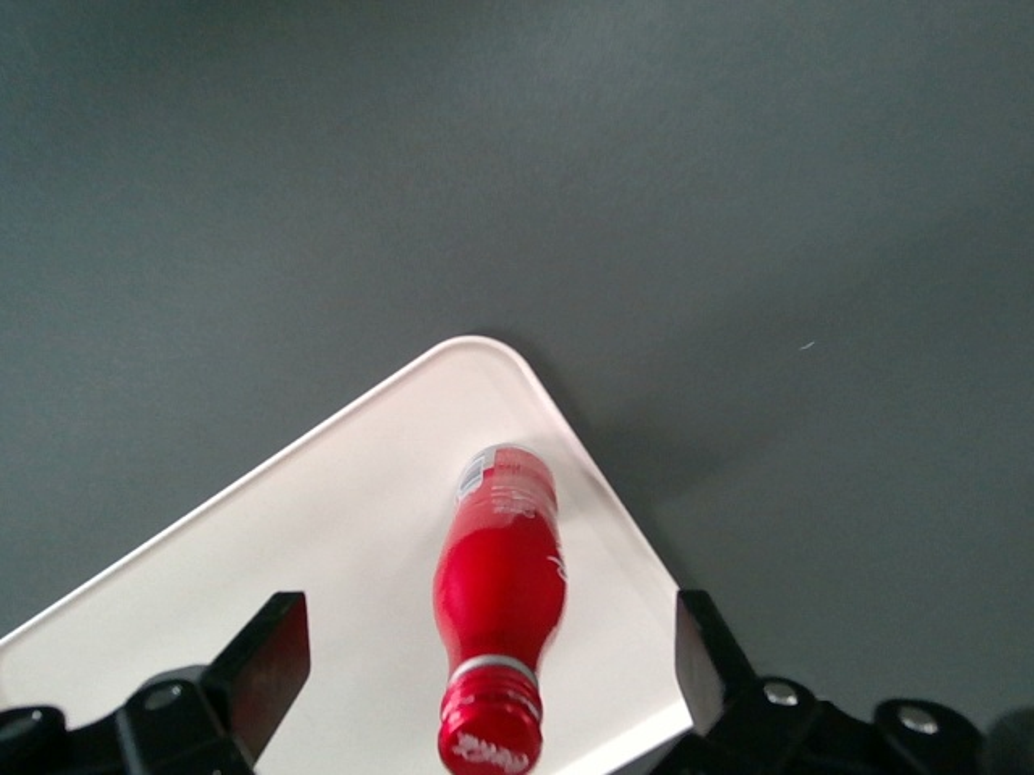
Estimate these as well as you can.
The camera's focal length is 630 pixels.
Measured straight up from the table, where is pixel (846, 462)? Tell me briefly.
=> Relative to the table, the height of pixel (846, 462) is 0.00 meters.
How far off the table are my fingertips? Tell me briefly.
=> To bring its tips level with the table, the hand must descend 0.18 meters.
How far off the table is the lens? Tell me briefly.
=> The lens's height over the table is 0.33 meters.
